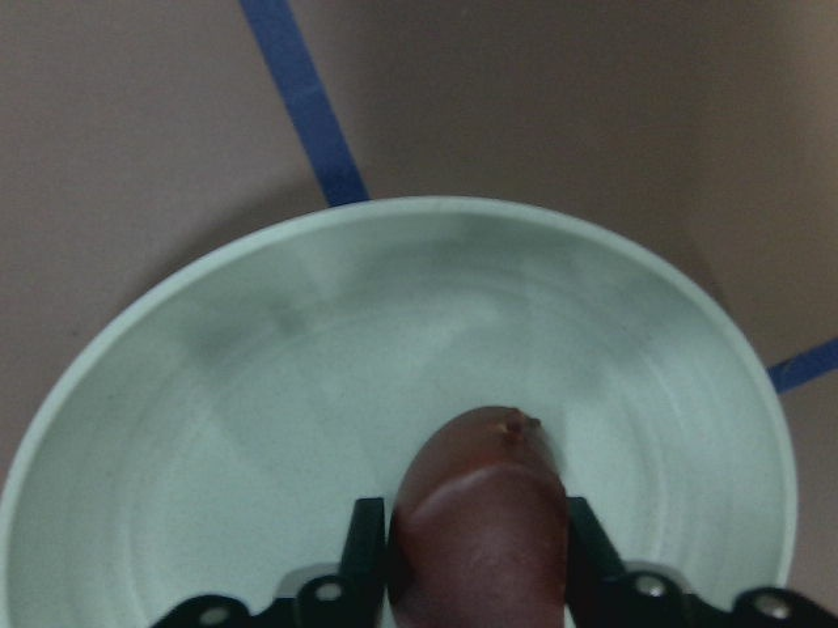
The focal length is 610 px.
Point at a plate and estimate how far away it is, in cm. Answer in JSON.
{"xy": [271, 389], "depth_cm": 15.3}
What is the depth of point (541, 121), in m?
0.147
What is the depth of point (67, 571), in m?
0.146
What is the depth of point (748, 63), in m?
0.151
